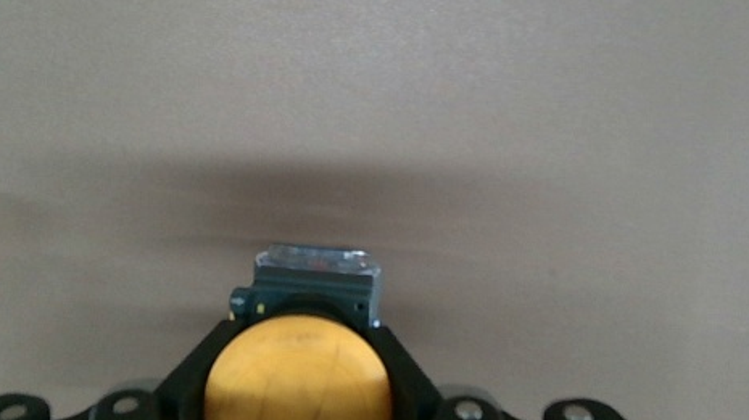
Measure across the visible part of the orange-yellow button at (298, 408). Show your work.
Real size ≈ 3.7 cm
Endpoints: (205, 408), (390, 408)
Size in the image = 390 - 205 = 185 px
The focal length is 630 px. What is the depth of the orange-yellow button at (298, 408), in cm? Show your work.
Distance from the camera = focal length * real size / size in the image = 630 * 3.7 / 185 = 12.6 cm
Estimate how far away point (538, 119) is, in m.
0.220
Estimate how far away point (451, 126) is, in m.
0.220
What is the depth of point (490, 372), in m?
0.225
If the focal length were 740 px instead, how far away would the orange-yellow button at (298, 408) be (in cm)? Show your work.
Distance from the camera = focal length * real size / size in the image = 740 * 3.7 / 185 = 14.8 cm
